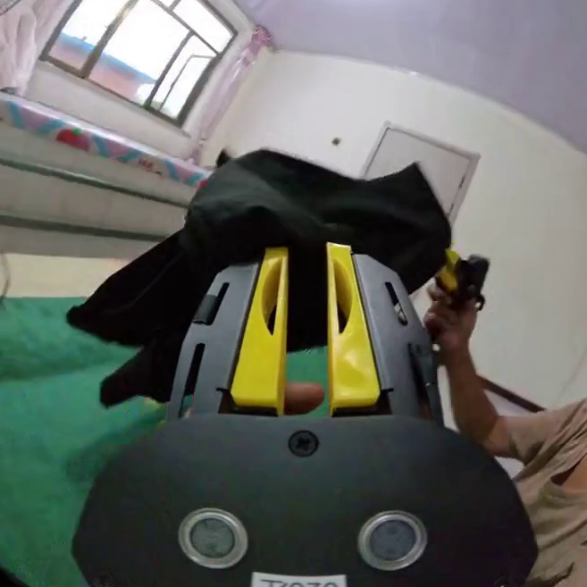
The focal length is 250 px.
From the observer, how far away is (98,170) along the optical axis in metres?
0.902

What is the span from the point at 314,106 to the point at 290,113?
0.394 metres

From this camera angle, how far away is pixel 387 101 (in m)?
2.594

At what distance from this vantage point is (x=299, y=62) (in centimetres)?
301.8

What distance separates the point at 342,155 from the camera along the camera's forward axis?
9.605ft

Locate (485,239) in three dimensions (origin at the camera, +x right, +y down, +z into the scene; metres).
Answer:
(2.168, -0.532, 2.278)

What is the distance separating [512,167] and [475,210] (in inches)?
32.17

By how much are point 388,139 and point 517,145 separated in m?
1.769

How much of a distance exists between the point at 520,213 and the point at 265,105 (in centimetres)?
401.4

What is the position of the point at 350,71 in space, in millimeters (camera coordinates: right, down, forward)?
(819, -3293, 2730)

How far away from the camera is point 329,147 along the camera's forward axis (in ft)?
9.806

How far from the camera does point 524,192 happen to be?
79.42 inches

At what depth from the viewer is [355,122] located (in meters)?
2.804

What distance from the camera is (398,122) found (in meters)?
2.573

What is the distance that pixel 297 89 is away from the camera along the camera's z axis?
10.100 ft

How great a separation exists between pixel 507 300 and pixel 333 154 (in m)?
2.854

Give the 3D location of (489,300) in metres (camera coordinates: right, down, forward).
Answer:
(2.152, 0.159, 2.279)
